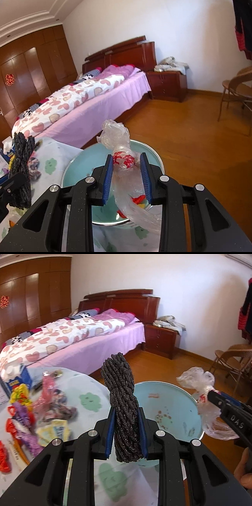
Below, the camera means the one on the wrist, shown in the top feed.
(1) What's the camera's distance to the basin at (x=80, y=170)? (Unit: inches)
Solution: Looks like 11.4 in.
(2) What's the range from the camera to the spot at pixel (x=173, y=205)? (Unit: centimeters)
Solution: The spot at pixel (x=173, y=205) sits about 5.2 cm away.
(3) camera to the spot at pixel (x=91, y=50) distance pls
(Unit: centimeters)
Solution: It's about 254.7 cm away.
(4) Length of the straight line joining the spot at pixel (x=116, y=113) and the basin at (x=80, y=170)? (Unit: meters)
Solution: Somewhere around 1.158 m.
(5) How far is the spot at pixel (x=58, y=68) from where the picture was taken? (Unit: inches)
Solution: About 114.8 in from the camera.
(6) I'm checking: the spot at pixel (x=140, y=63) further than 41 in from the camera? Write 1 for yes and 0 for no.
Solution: 1
